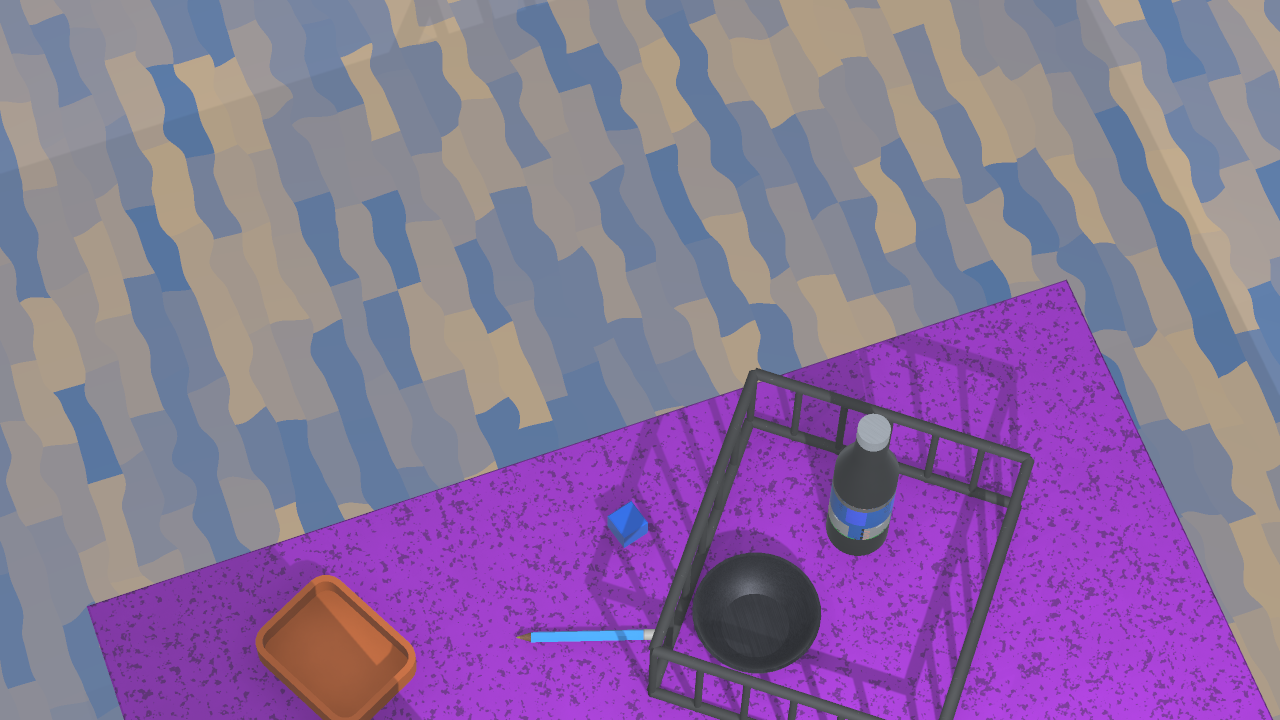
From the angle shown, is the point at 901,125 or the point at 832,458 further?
the point at 901,125

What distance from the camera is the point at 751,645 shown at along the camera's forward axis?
3415mm

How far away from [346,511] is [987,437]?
100.9 centimetres

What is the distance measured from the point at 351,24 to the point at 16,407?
2.139 feet

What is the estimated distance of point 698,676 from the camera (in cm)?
330.3

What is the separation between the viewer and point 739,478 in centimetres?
349.2

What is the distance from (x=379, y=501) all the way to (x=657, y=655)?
1.026 m

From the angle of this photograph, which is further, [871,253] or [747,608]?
[871,253]

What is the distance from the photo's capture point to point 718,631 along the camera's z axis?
341.7cm

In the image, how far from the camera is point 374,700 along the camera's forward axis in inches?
132.39

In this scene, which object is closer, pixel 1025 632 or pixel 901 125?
pixel 1025 632

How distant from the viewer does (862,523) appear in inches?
133.31

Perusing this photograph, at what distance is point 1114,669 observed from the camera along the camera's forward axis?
11.199 ft

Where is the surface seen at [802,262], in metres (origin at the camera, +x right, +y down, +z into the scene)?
(0.198, -0.119, 4.397)

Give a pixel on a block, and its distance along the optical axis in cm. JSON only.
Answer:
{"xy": [627, 524], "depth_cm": 344.0}

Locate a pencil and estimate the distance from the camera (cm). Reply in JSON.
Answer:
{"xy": [588, 635], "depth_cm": 341.1}

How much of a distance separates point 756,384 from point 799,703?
0.320 meters

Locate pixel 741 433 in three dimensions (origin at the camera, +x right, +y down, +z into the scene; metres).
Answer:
(0.098, 0.071, 3.500)

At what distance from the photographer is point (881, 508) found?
3363 mm
